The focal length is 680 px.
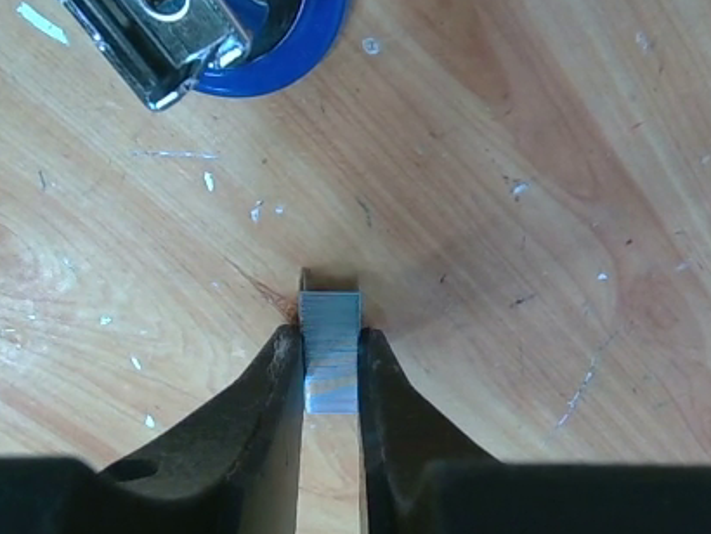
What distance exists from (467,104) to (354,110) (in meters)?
0.020

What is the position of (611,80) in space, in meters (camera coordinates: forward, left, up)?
(0.115, -0.044, 0.032)

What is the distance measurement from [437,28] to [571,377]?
9.1cm

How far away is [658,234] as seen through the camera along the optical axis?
0.135 meters

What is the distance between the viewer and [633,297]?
5.69 inches

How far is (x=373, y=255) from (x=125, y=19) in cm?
7.3

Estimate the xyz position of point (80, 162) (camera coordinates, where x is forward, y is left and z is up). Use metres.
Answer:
(0.126, 0.051, 0.020)

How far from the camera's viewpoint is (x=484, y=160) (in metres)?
0.125

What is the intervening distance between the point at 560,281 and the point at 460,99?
1.89 inches

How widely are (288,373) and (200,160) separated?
0.142 ft

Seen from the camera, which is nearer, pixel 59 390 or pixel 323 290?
pixel 323 290

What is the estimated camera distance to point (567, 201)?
0.130 m

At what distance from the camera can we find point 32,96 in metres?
0.118

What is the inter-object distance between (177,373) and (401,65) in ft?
0.299

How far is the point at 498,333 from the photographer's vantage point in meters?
0.152

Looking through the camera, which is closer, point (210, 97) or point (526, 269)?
point (210, 97)

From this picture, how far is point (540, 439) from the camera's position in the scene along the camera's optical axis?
175mm

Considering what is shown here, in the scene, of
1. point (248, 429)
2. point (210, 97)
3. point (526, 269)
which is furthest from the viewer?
point (526, 269)

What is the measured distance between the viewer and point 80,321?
0.151 m

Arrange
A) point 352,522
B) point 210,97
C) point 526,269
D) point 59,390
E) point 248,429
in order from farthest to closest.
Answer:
point 352,522, point 59,390, point 526,269, point 210,97, point 248,429

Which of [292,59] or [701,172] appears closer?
[292,59]

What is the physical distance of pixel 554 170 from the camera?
0.126 m

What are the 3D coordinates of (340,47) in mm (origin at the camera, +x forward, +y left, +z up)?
(112, 2, 37)
